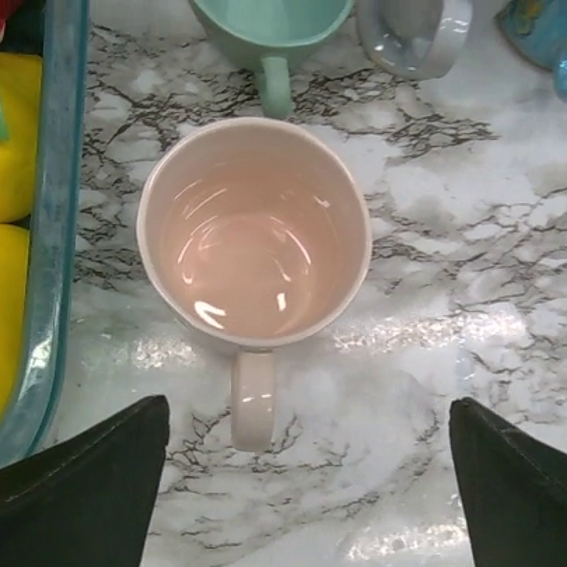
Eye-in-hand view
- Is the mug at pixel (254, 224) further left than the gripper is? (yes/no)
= yes
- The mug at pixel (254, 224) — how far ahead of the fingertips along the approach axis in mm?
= 152
